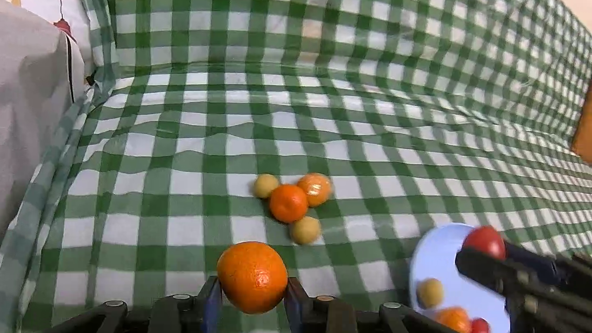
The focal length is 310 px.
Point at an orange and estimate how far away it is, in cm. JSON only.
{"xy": [252, 274], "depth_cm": 13.5}
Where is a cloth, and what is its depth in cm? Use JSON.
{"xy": [415, 69], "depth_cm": 50.4}
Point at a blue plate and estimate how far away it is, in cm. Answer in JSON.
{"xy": [433, 259], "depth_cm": 29.0}
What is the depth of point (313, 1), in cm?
41.0
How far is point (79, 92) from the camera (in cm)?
37.1
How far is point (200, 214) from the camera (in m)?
0.298
